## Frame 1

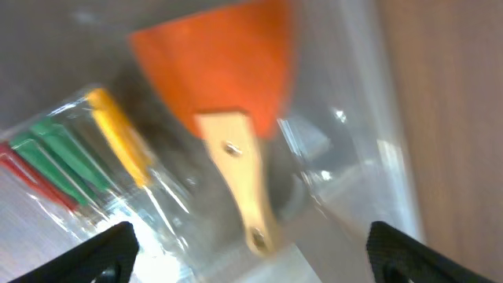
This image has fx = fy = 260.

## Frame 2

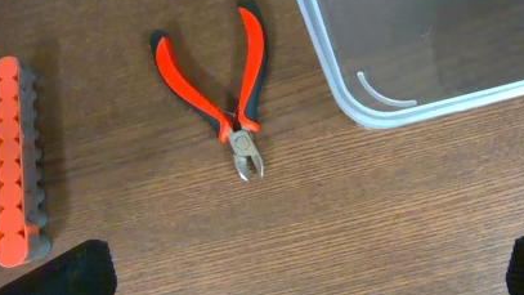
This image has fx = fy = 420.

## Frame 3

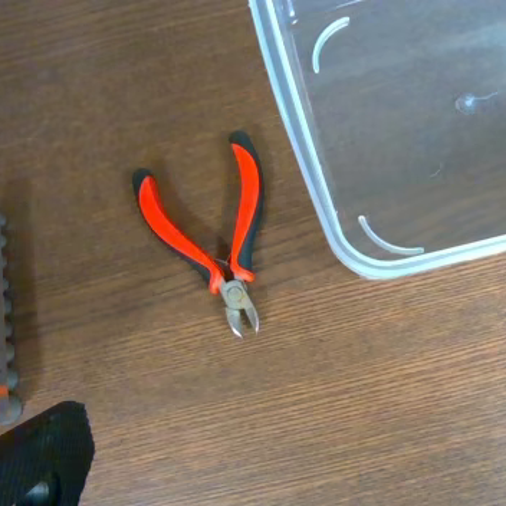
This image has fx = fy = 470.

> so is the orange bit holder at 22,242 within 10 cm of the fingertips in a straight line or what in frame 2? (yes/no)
no
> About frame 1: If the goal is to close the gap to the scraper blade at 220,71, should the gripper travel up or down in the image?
up
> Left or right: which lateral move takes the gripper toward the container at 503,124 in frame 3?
right
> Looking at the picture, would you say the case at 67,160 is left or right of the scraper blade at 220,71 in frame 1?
left
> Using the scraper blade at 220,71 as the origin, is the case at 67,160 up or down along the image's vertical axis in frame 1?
down
